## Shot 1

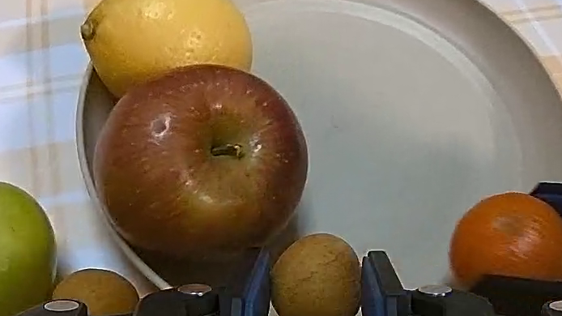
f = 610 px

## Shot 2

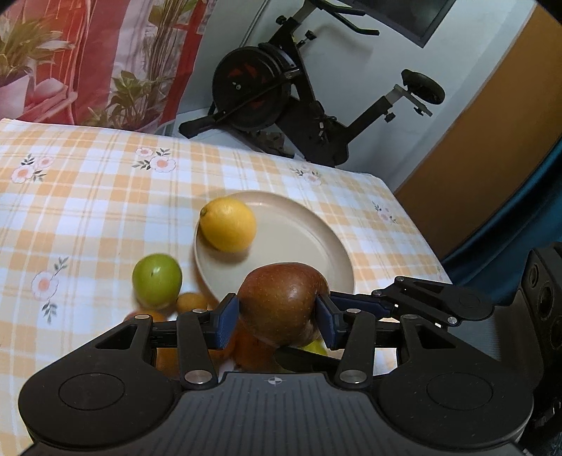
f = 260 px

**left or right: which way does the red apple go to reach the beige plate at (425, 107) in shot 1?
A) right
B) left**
A) right

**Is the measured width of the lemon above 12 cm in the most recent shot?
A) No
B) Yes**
A) No

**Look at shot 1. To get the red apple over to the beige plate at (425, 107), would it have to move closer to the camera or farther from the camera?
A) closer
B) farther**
B) farther

